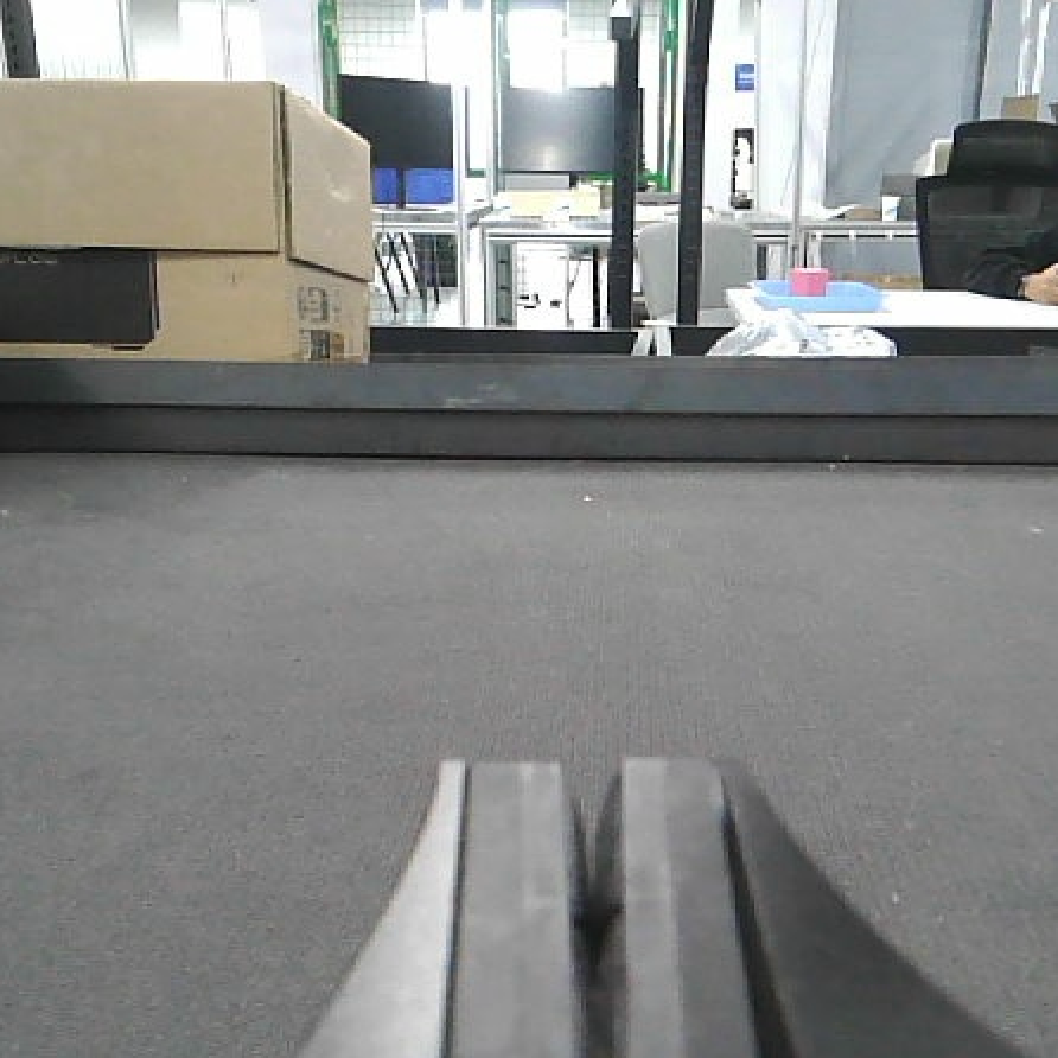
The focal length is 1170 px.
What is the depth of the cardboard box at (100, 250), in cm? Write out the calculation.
Real span: about 20.8 cm
Edge pixels: (100, 81), (100, 354)
Span in the image = 354 - 81 = 273 px
Distance = focal length * real span / span in the image = 1170 * 20.8 / 273 = 89.1 cm
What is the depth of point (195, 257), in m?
0.935
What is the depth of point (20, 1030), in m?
0.319
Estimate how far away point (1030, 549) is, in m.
0.726
